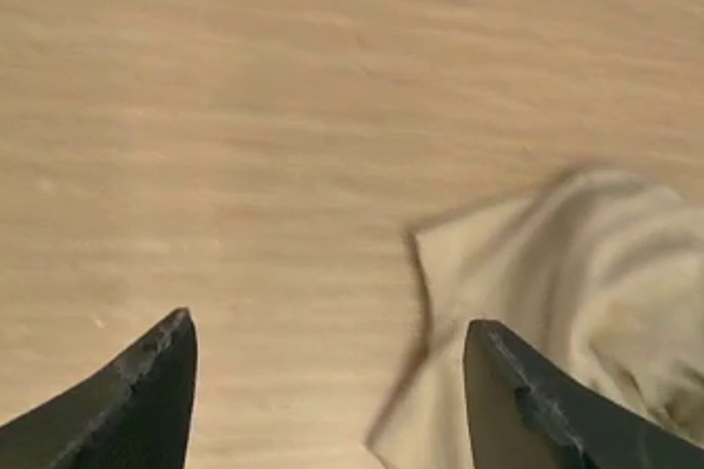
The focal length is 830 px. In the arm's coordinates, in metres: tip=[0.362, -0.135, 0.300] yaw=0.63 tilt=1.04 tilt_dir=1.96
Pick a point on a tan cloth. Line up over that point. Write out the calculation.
Tan cloth: at (620, 278)
Going straight down, the gripper lands at: (122, 330)
Gap right in the picture: about 0.253 m
Gap up in the picture: about 0.027 m
Picture right, in the arm's axes = (cos(yaw), sin(yaw)) = (cos(0.63), sin(0.63)) = (0.808, 0.589)
Picture up, in the arm's axes = (-sin(yaw), cos(yaw)) = (-0.589, 0.808)
Move = gap right * picture right + gap up * picture up = 0.253 * (0.808, 0.589) + 0.027 * (-0.589, 0.808) = (0.189, 0.171) m
Goal = tip + move = (0.362, -0.135) + (0.189, 0.171) = (0.551, 0.036) m
Distance to move = sqrt(0.189^2 + 0.171^2) = 0.255 m
Lined up before the move (within 0.02 m)? 0.255 >= 0.02, so no
